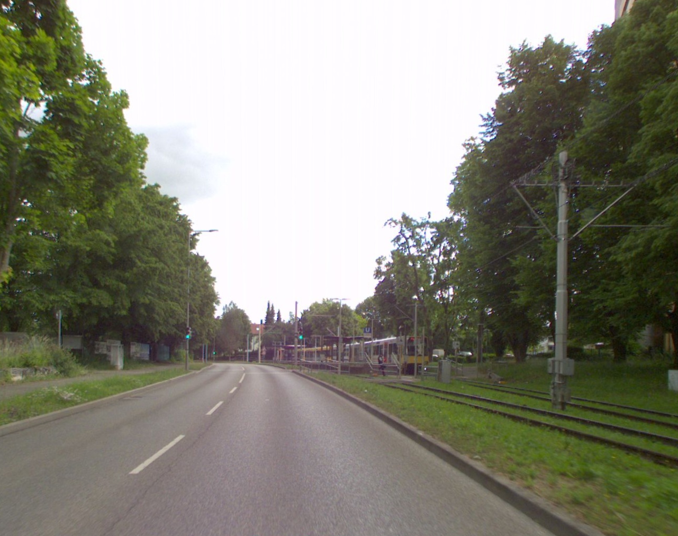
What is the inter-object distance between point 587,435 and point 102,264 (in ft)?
94.8

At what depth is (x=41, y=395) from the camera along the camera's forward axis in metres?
12.0

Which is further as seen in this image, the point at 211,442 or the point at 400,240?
the point at 400,240

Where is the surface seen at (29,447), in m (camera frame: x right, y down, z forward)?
(-4.95, 2.79, 7.37)

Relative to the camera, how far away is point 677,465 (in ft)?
27.5

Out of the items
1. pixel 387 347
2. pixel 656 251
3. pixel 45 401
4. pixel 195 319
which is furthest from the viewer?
pixel 387 347

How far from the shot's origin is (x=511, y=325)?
37.4m

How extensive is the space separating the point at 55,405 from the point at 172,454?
628cm

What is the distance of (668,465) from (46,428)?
10924 mm

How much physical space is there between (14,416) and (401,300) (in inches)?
2319

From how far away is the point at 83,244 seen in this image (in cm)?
2555

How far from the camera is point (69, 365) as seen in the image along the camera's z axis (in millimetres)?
20670

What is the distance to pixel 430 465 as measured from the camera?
649 cm

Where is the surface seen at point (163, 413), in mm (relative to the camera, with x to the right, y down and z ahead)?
(-4288, 3450, 11689)

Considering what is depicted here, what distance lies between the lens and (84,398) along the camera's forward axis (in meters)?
13.0

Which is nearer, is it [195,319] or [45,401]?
[45,401]

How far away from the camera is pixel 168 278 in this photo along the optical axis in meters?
34.9

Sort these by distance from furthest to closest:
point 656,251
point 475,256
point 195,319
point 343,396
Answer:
point 195,319
point 475,256
point 656,251
point 343,396

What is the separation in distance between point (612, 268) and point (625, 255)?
4008 millimetres

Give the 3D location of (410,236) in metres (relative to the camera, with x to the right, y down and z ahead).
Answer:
(8.08, -3.40, 64.20)

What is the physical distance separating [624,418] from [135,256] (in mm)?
24534

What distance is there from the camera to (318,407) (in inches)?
505

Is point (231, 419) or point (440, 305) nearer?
point (231, 419)
